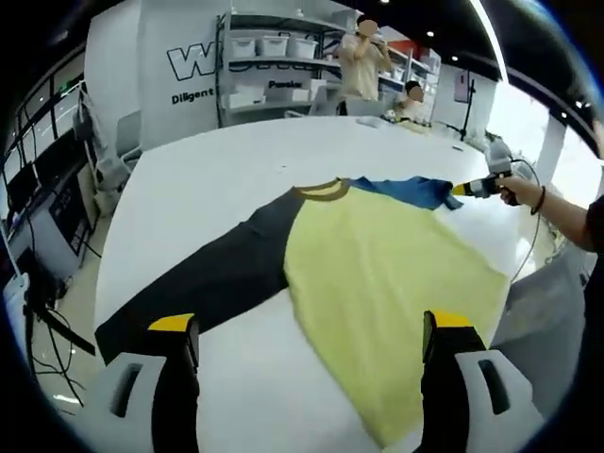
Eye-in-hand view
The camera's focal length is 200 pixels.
[request] How far away from the viewer does the spot at column 478, row 229 sit (m)? Return JSON.
[reply] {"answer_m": 0.359}
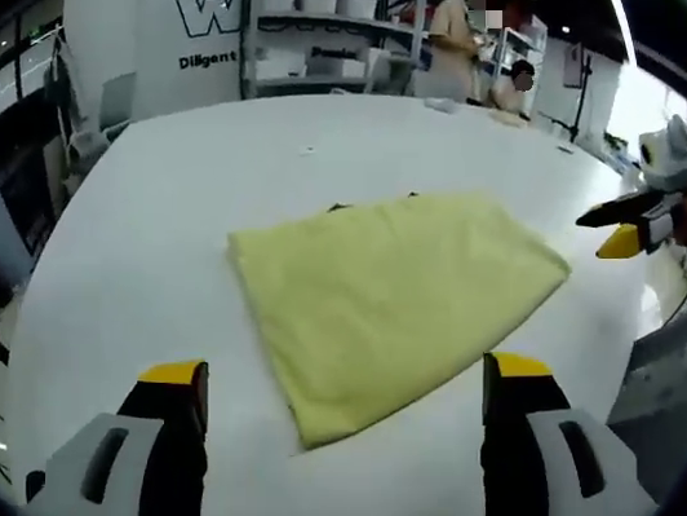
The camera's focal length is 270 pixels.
[request] How far away from the viewer does the spot at column 554, row 323 sit (m)? Return JSON.
[reply] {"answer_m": 0.176}
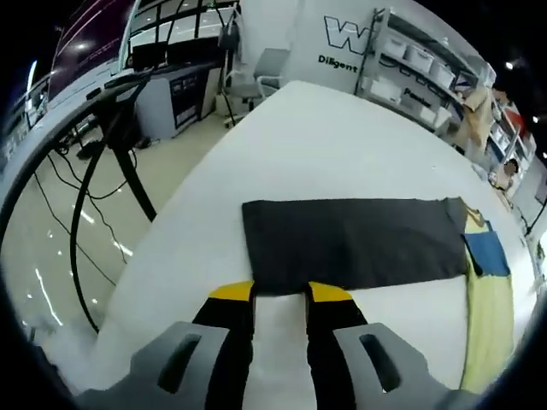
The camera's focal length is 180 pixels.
[request] How far away from the viewer does the spot at column 247, row 149 sit (m)? Return JSON.
[reply] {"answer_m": 0.242}
